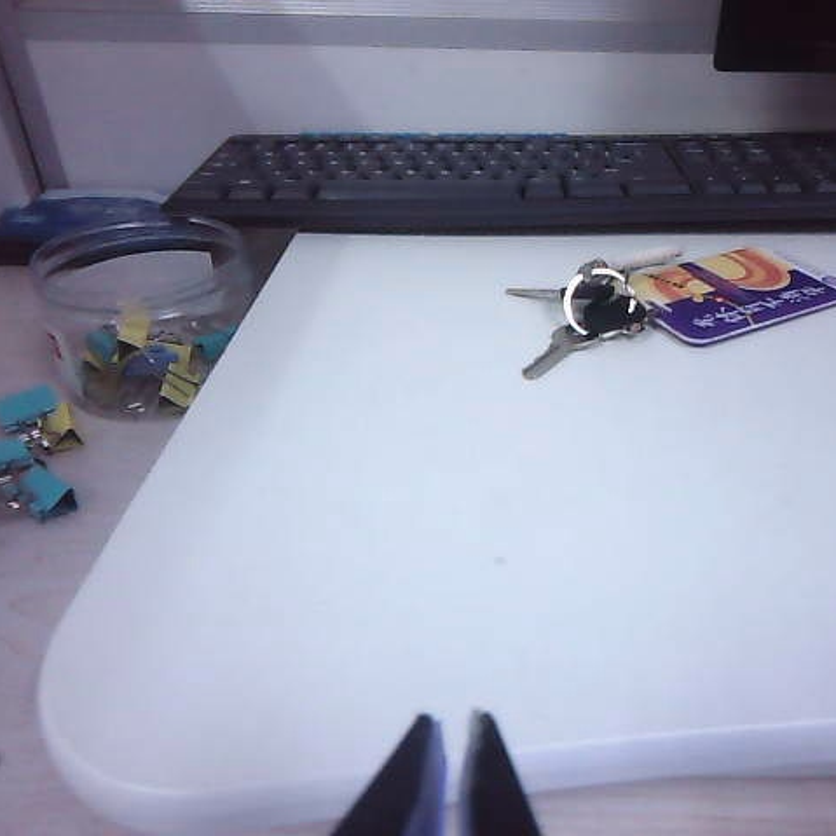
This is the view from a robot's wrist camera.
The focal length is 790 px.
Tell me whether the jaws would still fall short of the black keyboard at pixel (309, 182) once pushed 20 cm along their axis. Yes.
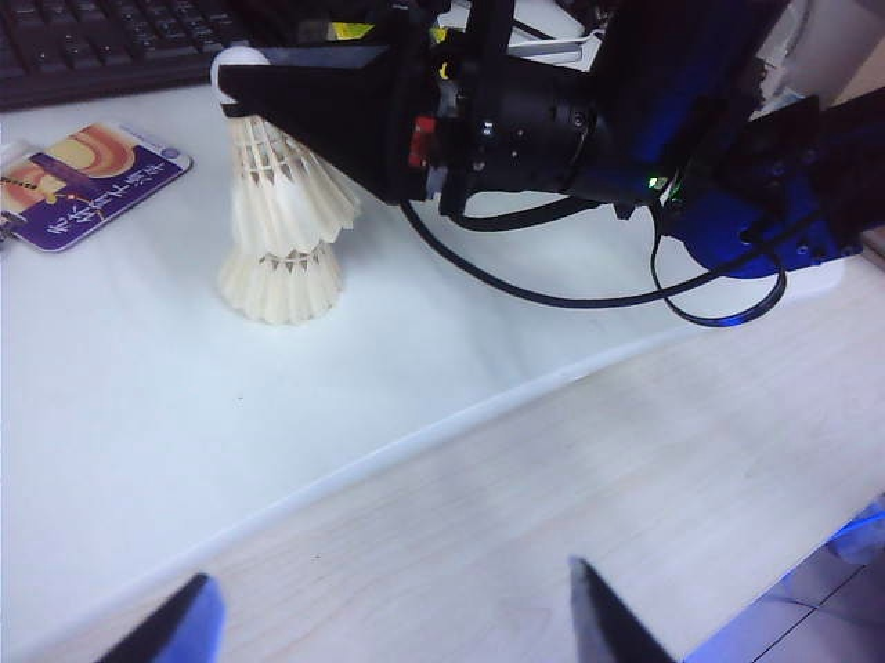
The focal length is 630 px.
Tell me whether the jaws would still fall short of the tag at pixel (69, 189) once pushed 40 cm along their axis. No.
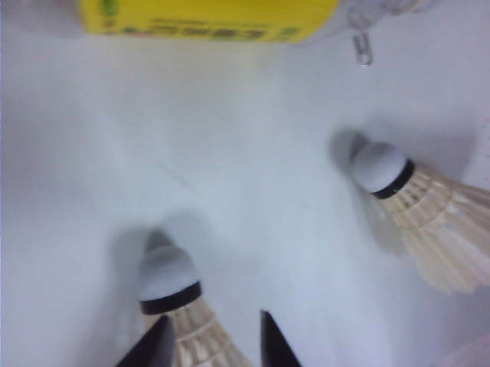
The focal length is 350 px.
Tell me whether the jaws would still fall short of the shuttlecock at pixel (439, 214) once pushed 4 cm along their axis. Yes.
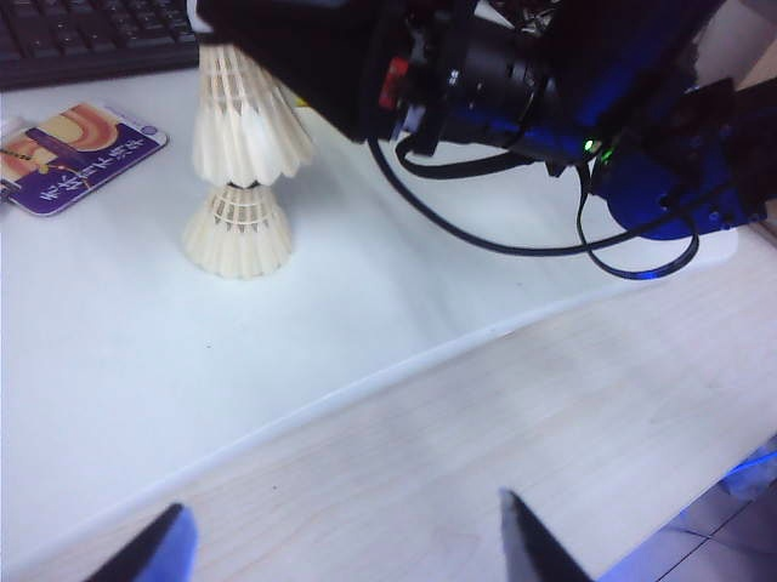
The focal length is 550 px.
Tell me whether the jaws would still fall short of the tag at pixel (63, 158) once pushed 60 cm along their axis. No.
